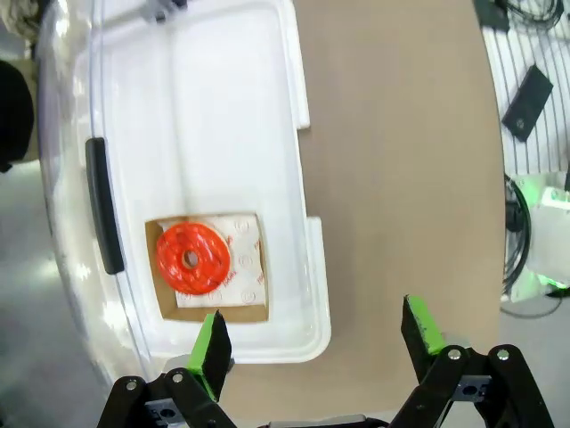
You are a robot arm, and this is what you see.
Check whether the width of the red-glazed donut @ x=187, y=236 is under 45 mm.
no
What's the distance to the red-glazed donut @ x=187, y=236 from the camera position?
14.2 in
